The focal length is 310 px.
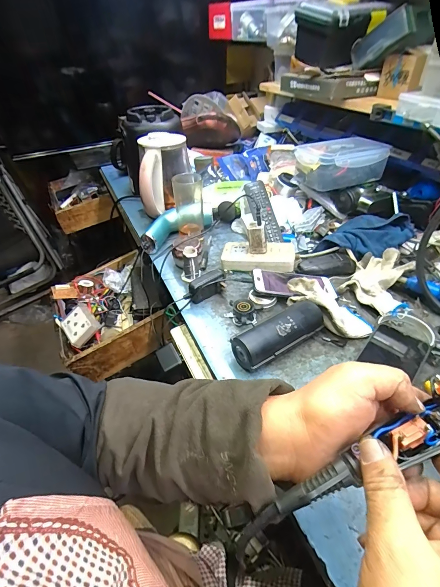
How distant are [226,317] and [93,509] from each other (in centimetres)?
36.8

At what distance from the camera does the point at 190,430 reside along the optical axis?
0.26 metres

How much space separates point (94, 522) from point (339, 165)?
75.0cm

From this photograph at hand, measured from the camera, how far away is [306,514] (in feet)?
1.08

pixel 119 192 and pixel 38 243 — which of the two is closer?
pixel 119 192

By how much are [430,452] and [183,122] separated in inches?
47.11

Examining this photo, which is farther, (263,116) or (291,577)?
(263,116)

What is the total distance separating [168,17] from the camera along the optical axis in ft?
4.81

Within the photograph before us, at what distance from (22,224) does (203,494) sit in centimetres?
187.3

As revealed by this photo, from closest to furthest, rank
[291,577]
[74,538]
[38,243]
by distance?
[74,538]
[291,577]
[38,243]

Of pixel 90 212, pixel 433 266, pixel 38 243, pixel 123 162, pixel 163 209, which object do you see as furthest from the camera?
pixel 38 243

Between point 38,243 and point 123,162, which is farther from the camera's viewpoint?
point 38,243

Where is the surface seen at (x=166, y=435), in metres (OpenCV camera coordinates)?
(-0.048, 0.127, 0.281)

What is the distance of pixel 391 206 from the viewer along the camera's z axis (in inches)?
29.98

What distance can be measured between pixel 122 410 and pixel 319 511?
23.3 cm

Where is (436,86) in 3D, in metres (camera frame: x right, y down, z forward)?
(0.389, -0.371, 0.562)

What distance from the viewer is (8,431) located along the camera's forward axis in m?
0.20

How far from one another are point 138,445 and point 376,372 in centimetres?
21.2

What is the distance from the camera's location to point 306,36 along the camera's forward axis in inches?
31.59

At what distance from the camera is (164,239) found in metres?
0.78

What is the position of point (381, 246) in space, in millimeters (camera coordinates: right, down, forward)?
(337, -99, 655)

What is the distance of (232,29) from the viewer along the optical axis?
1.15 metres

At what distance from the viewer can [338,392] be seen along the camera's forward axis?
9.00 inches
